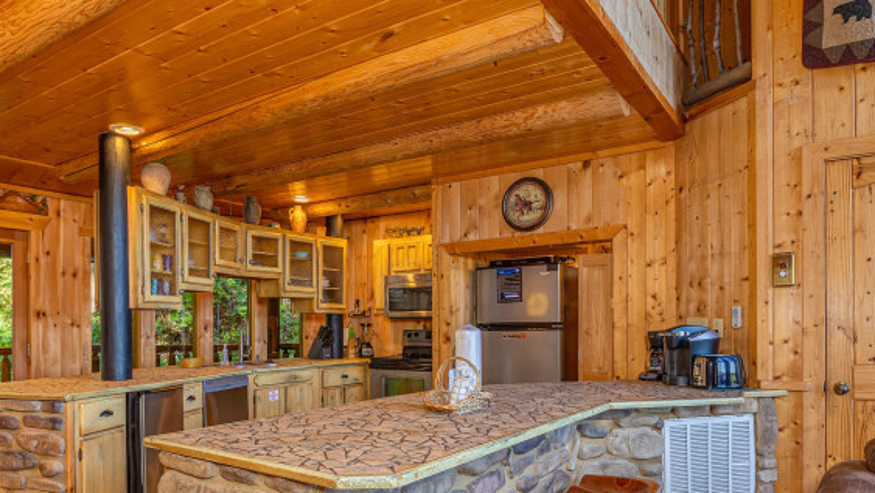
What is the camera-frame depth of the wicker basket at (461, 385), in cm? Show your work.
Edges: (424, 397), (491, 397)
True size parallel to the image plane ≈ 27.2 cm
Size in pixels = 491 − 424 = 67 px
Focal length ≈ 600 px
Depth = focal length × true size / size in pixels = 600 × 27.2 / 67 = 243.6 cm
